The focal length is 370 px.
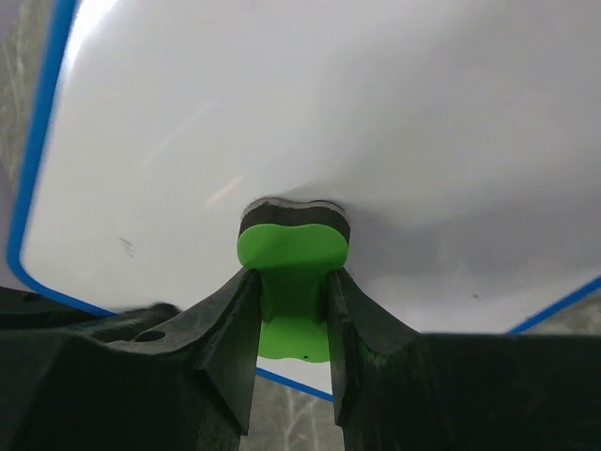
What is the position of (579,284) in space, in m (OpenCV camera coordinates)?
(0.113, 0.025, 0.151)

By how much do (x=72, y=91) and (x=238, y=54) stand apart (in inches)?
2.00

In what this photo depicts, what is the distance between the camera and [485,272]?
14.9 cm

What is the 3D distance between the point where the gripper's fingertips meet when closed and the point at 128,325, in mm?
82

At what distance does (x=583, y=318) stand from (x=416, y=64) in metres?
0.156

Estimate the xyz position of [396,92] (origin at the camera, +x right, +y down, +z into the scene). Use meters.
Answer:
(0.025, -0.037, 0.104)

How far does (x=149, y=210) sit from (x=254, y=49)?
7.0 cm

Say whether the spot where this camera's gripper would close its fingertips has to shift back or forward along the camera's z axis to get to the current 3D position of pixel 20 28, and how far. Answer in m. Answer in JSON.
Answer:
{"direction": "forward", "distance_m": 0.261}

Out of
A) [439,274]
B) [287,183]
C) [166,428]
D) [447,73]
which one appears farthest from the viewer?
[439,274]

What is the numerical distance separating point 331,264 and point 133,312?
107mm

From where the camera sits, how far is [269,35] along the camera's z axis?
9.8 cm

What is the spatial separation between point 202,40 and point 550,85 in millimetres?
98

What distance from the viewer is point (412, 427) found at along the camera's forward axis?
0.097ft

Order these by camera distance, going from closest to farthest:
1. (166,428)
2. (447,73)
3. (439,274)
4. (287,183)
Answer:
(166,428)
(447,73)
(287,183)
(439,274)

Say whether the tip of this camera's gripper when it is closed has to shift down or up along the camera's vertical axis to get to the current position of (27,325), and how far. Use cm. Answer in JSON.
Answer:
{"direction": "down", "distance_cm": 3.2}

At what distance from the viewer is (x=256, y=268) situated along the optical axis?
12.5 cm

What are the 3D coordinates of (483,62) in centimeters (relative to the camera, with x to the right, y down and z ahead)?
(4.8, -4.4, 10.1)

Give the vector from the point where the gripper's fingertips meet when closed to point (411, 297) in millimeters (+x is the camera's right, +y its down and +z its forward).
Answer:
(49, 12, 5)

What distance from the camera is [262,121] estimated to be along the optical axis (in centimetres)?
11.0

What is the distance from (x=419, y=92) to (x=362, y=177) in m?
0.031

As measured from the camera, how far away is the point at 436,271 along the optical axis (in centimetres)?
14.4

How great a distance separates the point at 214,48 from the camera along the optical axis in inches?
3.94

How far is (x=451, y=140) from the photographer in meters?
0.112

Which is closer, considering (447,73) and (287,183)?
(447,73)

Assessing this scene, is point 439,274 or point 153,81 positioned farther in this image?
point 439,274

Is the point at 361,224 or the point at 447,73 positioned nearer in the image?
the point at 447,73

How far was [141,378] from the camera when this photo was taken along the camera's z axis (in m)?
0.032
